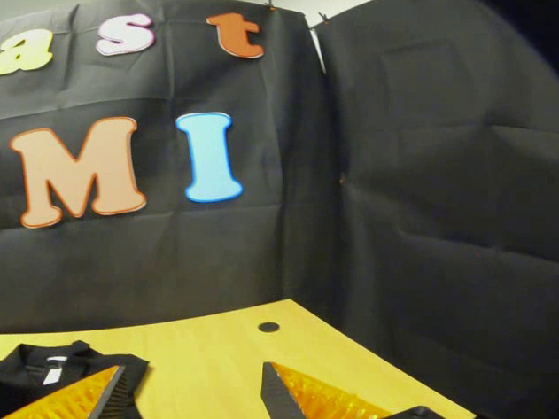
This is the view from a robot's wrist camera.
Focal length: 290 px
[request] Between the spot at <11, 199> and the spot at <174, 410>, what's closest to the camera?
[reply] spot at <174, 410>
[request] What's the spatial distance between the spot at <174, 410> and the spot at <73, 225> in meters?
[reply] 0.580
[request] Estimate the camera's range to the spot at <73, 225>. (Unit: meters)
[reply] 0.616
[request] Please report the distance between the lens and the spot at <231, 243>. (Unit: meters)
[reply] 0.817
[request] please estimate depth for the spot at <397, 322>
(Unit: meters)
[reply] 0.896
[request] the camera and the spot at <6, 155> less than 0.25 m apart? (yes/no)
[reply] No.
[request] What distance separates the spot at <340, 133> from the camera in meters?
[reply] 1.085
